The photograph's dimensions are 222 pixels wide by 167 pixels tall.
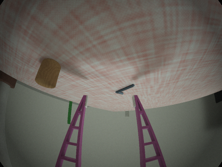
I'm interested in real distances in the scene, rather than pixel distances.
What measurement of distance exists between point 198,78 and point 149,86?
13.6 centimetres

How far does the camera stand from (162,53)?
7.9cm

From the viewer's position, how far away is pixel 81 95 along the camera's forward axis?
245 mm

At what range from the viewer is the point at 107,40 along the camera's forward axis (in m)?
0.07

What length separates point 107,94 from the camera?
8.68 inches

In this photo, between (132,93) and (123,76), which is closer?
(123,76)

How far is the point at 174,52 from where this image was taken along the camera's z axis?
0.07m

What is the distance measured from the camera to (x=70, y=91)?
0.677ft

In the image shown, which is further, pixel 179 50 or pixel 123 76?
pixel 123 76

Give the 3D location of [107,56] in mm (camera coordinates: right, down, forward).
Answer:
(-4, -30, 91)

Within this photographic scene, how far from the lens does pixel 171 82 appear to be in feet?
0.49

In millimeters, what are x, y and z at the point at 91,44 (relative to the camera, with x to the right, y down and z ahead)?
(-19, -38, 73)

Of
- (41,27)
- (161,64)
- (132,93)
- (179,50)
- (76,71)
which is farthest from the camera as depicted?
(132,93)

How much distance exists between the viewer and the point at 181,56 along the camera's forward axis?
0.254 feet

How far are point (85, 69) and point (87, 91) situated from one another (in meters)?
0.10

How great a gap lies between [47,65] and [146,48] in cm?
11.5

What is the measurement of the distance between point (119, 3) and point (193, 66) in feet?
0.47
